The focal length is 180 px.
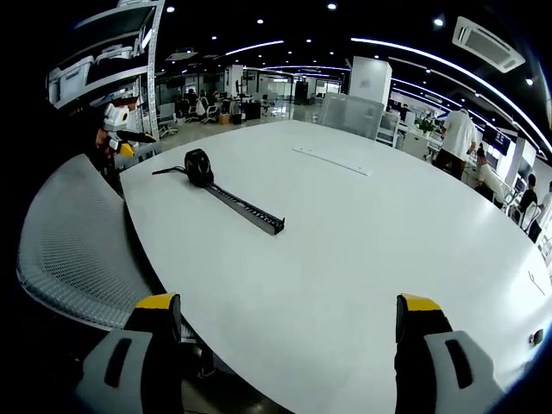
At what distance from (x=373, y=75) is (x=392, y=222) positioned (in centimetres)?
540.1

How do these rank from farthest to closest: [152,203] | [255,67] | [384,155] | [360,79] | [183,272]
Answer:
[255,67] > [360,79] > [384,155] > [152,203] > [183,272]

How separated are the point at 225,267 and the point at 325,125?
1292 millimetres

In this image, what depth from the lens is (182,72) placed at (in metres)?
4.186

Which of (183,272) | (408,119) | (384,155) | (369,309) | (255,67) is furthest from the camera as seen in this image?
(255,67)

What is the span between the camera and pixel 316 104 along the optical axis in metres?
5.398

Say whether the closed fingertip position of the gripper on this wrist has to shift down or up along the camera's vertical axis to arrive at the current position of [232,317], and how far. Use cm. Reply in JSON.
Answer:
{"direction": "down", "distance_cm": 6.8}

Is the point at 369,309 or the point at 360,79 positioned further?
the point at 360,79

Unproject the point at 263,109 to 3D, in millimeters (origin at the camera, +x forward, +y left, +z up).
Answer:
(4876, 561, 3112)

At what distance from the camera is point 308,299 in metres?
0.221

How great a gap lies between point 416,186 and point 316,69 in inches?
265.20

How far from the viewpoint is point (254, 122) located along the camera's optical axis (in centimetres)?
423.4

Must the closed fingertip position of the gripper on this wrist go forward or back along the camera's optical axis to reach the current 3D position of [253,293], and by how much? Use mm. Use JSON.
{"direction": "forward", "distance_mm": 98}

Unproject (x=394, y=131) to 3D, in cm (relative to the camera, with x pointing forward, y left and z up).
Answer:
(236.7, -183.5, 132.0)

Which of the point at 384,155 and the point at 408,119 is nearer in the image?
the point at 384,155

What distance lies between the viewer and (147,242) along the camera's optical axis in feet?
0.881

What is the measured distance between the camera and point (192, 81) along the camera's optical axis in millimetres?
4629

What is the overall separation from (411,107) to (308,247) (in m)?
7.082

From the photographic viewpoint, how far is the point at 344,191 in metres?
0.448

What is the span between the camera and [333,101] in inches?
44.91

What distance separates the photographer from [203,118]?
436.9 centimetres

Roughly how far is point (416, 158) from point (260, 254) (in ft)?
3.663

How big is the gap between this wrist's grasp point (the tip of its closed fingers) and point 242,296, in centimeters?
11.9

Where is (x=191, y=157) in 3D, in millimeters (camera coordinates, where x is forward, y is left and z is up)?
(391, 221, 133)

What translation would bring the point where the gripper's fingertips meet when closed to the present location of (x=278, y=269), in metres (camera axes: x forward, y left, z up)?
(0.132, 0.010, -0.022)

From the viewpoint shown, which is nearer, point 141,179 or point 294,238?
point 294,238

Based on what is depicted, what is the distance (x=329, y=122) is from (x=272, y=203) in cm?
109.9
